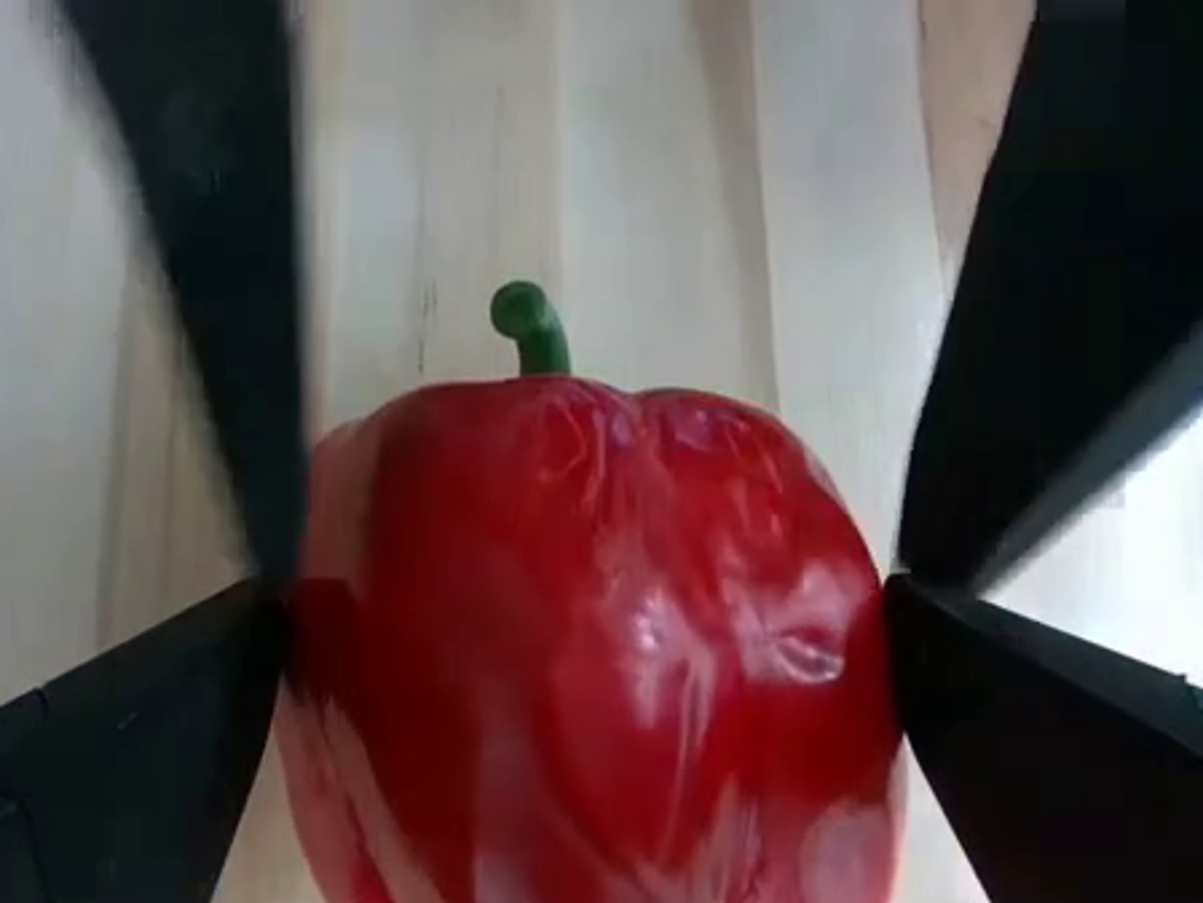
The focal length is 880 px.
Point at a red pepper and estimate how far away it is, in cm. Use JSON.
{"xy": [596, 668], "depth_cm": 7.6}
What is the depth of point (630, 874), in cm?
7.4
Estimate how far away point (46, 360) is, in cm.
13.2
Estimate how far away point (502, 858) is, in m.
0.075
